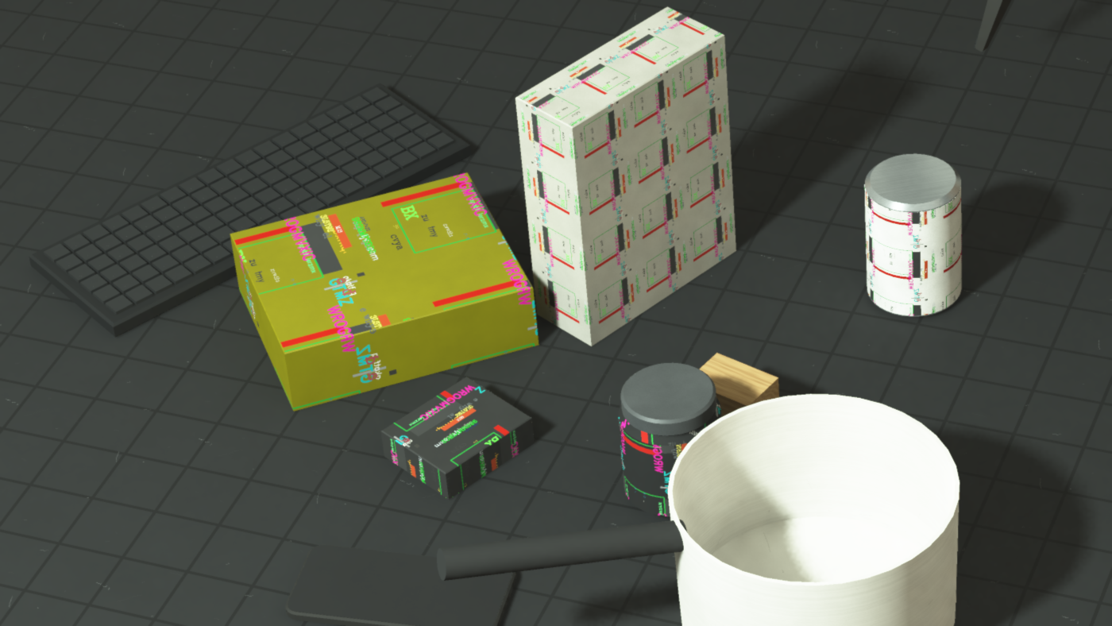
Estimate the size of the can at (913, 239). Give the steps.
Real size ≈ 12.7 cm
Endpoints: (912, 154), (914, 317)
Size in the image = sqrt((914 - 912)^2 + (317 - 154)^2) = 163 px
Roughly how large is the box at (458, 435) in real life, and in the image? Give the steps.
Real size ≈ 9.4 cm
Endpoints: (406, 470), (509, 403)
Size in the image = sqrt((509 - 406)^2 + (470 - 403)^2) = 123 px
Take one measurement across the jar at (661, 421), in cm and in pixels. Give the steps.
Real size ≈ 10.6 cm
Endpoints: (625, 493), (690, 366)
Size in the image = sqrt((690 - 625)^2 + (493 - 366)^2) = 143 px
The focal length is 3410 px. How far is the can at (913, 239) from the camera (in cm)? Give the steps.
Distance from the camera = focal length * real size / size in the image = 3410 * 12.7 / 163 = 265.7 cm
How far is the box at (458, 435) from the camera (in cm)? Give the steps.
Distance from the camera = focal length * real size / size in the image = 3410 * 9.4 / 123 = 260.6 cm
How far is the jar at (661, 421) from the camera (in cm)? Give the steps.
Distance from the camera = focal length * real size / size in the image = 3410 * 10.6 / 143 = 252.8 cm
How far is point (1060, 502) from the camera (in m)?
2.481
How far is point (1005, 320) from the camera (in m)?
2.652
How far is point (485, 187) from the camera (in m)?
2.845
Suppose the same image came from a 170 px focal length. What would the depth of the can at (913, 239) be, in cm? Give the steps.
Distance from the camera = focal length * real size / size in the image = 170 * 12.7 / 163 = 13.2 cm
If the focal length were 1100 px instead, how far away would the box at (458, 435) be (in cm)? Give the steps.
Distance from the camera = focal length * real size / size in the image = 1100 * 9.4 / 123 = 84.1 cm
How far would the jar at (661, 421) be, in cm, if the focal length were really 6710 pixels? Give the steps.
Distance from the camera = focal length * real size / size in the image = 6710 * 10.6 / 143 = 497.4 cm
